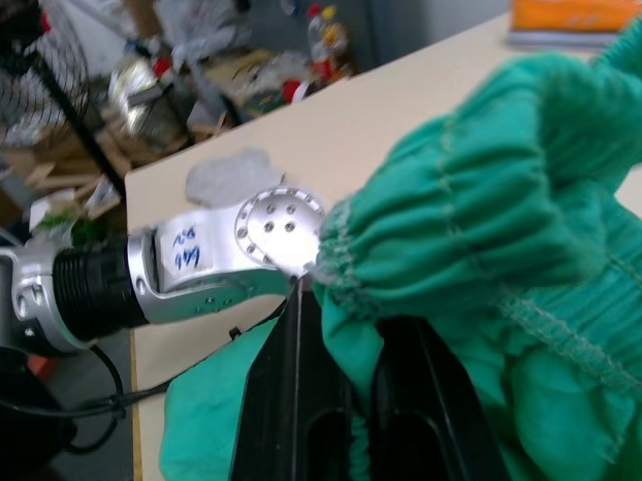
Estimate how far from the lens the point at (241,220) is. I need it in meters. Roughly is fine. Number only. 0.23
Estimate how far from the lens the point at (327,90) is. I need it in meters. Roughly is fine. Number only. 0.67
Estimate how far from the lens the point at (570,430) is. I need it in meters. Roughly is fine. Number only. 0.08
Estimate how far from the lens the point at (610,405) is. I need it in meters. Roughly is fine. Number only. 0.08
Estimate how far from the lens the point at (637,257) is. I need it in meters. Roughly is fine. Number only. 0.07
